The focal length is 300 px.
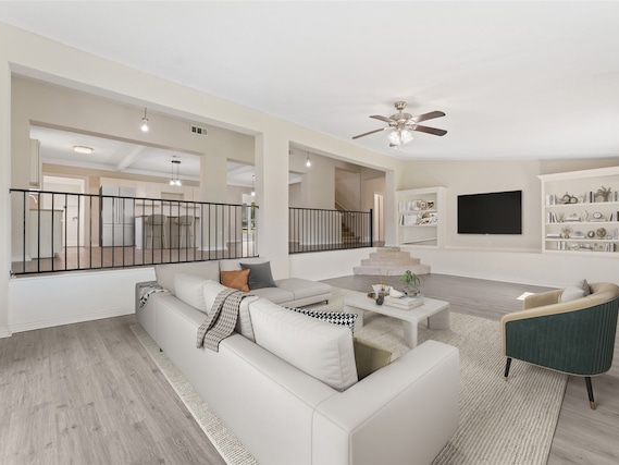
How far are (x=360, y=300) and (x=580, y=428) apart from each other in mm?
2129

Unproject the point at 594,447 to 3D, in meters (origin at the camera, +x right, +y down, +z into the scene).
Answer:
(1.61, 1.21, 1.62)

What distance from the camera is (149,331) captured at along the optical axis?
315 centimetres

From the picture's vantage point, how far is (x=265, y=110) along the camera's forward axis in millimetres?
5045

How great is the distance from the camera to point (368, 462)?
104 centimetres

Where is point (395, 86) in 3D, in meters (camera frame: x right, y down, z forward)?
(1.12, -1.89, 3.81)

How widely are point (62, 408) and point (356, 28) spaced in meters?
3.80

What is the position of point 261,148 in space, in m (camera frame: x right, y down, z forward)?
(-0.84, -1.48, 5.28)

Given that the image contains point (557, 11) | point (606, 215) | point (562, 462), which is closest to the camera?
point (562, 462)

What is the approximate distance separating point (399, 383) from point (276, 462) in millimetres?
648

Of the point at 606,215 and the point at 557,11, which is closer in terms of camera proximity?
the point at 557,11

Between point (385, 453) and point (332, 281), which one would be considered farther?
point (332, 281)

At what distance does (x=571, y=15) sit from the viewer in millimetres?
2262

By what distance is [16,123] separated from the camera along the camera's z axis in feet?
16.4

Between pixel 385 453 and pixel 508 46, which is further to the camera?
pixel 508 46

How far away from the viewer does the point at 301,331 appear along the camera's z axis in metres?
1.41

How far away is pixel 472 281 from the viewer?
251 inches

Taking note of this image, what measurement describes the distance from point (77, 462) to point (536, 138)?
22.5 ft

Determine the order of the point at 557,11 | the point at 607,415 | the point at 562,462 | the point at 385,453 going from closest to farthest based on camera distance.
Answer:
the point at 385,453
the point at 562,462
the point at 607,415
the point at 557,11

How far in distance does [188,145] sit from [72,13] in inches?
162

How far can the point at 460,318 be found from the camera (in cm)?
384

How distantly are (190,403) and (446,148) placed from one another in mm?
6511

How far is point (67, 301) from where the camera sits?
3.73m
